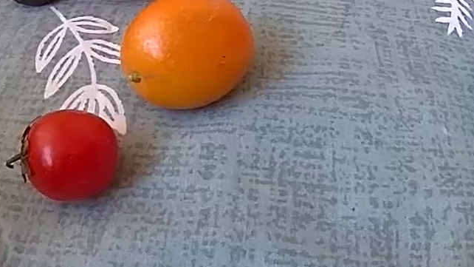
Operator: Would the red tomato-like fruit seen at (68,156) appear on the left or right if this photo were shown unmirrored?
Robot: left
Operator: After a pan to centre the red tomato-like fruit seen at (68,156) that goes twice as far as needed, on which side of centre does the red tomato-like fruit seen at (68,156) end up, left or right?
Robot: right
